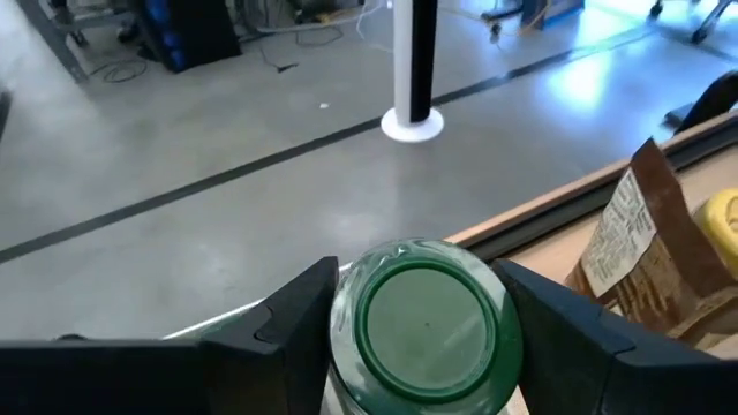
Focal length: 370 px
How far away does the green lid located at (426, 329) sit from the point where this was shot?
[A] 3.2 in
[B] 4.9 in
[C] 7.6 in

[A] 3.2 in

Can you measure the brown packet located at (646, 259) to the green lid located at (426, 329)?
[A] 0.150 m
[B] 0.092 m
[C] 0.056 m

[A] 0.150 m

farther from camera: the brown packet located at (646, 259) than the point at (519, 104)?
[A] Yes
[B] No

[B] No

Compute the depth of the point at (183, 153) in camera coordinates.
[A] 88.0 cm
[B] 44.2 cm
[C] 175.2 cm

[C] 175.2 cm

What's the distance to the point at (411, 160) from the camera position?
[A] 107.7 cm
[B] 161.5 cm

[B] 161.5 cm

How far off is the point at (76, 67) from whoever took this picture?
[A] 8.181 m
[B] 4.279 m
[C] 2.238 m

[C] 2.238 m

